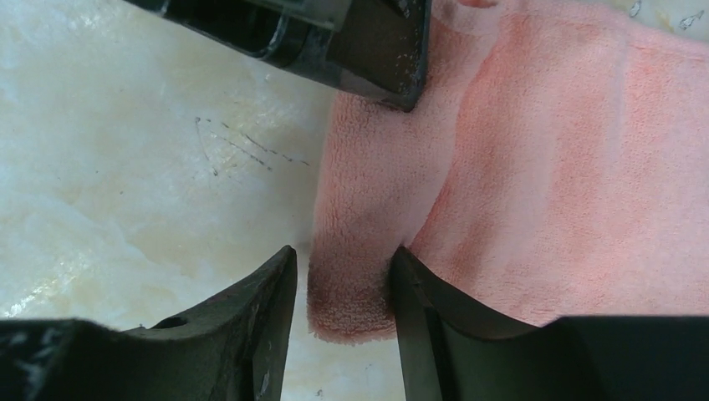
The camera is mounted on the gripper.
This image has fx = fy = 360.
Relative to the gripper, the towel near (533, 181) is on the right.
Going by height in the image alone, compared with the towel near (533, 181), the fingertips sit lower.
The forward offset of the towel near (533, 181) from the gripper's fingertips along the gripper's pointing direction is 1.8 centimetres.
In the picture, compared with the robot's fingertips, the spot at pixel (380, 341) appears lower.
